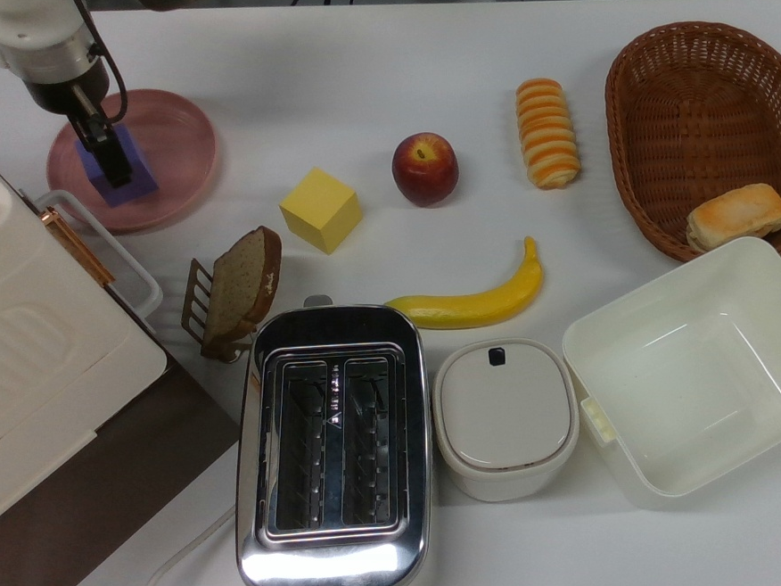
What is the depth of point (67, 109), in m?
0.78
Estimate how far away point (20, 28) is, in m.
0.68
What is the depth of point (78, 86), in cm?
76.4
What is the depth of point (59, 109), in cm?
77.6
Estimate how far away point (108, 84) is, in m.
0.80
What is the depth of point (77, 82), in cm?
76.0
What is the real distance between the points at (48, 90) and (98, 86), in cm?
4.5
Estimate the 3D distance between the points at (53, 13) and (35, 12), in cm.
1.6
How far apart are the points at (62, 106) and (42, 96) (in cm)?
1.9
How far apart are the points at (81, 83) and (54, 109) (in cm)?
4.3
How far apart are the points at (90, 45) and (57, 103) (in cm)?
7.5
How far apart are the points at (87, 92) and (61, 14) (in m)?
0.10
